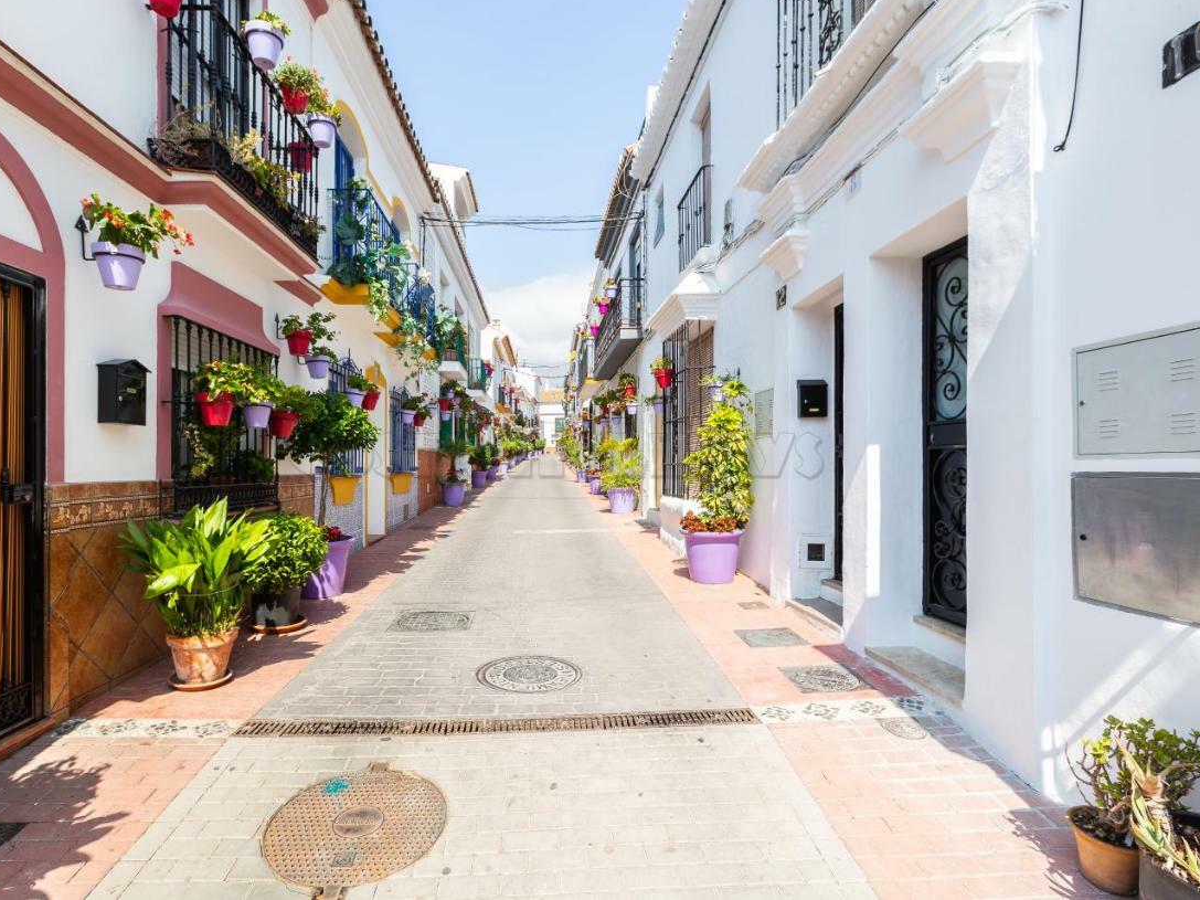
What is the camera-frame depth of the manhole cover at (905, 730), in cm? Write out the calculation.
Opposite edges: (883, 728), (924, 729)
Physical span across the view ≈ 24.1 cm
Span in the image = √((924 - 883)² + (729 - 728)²) = 41 px
Focal length ≈ 670 px
Depth = focal length · physical span / span in the image = 670 · 24.1 / 41 = 393.8 cm
